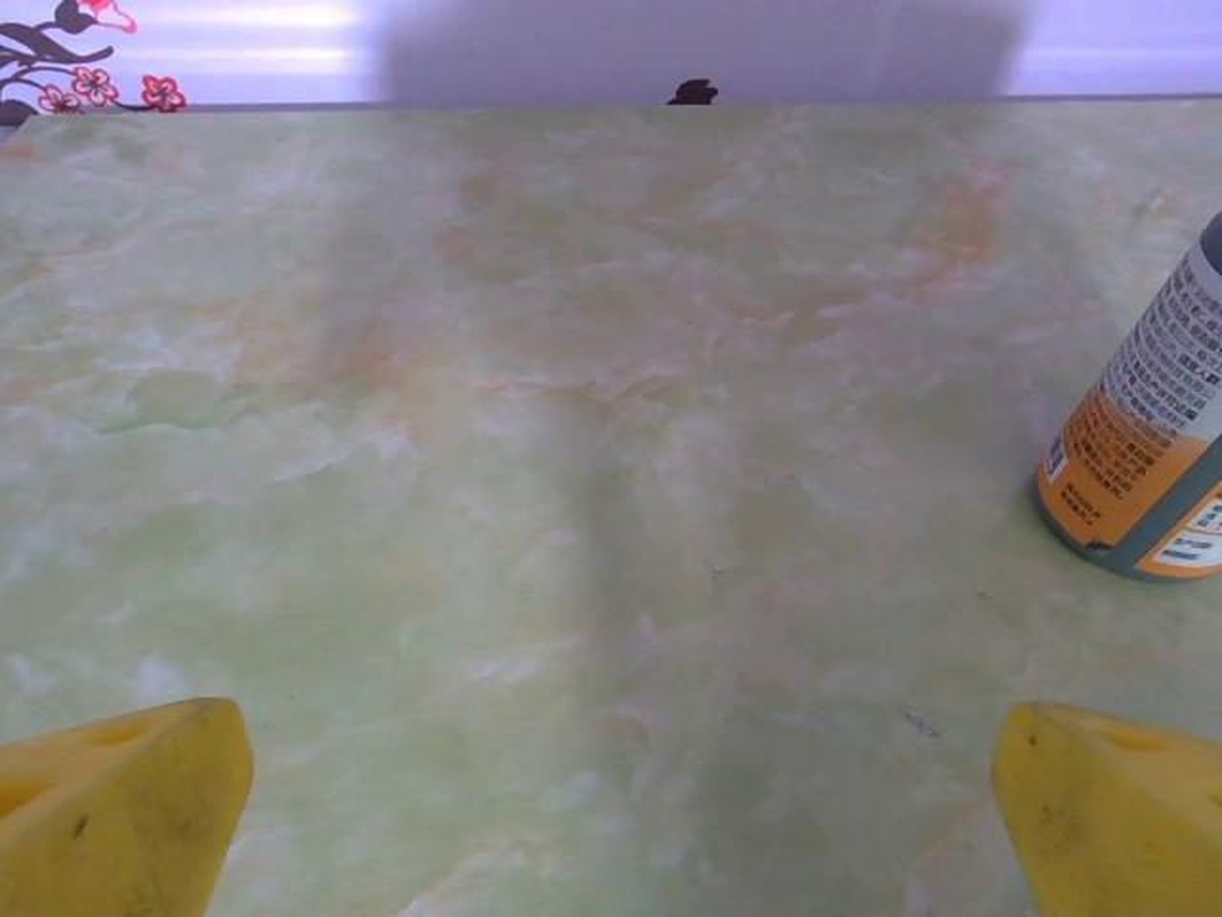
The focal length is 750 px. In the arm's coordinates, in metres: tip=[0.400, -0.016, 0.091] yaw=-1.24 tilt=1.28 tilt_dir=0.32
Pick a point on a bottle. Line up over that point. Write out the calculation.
Bottle: pixel (1131, 469)
Where the gripper would land: (600, 872)
Error right in the picture ≈ 0.130 m
Error up in the picture ≈ 0.086 m
Picture right, in the arm's axes = (cos(yaw), sin(yaw)) = (cos(-1.24), sin(-1.24)) = (0.325, -0.946)
Picture up, in the arm's axes = (-sin(yaw), cos(yaw)) = (0.946, 0.325)
Move = error right × picture right + error up × picture up = 0.130 × (0.325, -0.946) + 0.086 × (0.946, 0.325) = (0.124, -0.095) m
Target = tip + move = (0.400, -0.016) + (0.124, -0.095) = (0.524, -0.111) m
Length of the move = √(0.124² + (-0.095)²) = 0.156 m
Already lined up (within 0.02 m)? 0.156 ≥ 0.02, so no
